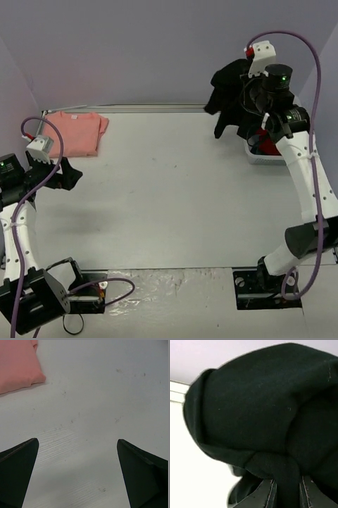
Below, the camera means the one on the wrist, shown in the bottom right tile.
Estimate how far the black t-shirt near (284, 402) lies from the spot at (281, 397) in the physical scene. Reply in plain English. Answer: My estimate is 0.3 cm.
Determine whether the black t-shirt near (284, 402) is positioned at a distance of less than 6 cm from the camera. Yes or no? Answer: no
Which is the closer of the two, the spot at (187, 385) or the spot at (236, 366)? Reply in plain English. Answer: Going with the spot at (236, 366).
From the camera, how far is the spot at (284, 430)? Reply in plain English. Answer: Depth: 11.9 cm.
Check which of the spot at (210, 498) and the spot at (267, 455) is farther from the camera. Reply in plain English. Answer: It would be the spot at (210, 498).
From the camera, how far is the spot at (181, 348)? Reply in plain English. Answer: 52.1 cm or so.
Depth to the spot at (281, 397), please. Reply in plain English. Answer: Its depth is about 11.8 cm.
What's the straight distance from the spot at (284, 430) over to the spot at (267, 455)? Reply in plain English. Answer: Best guess: 1.5 cm.
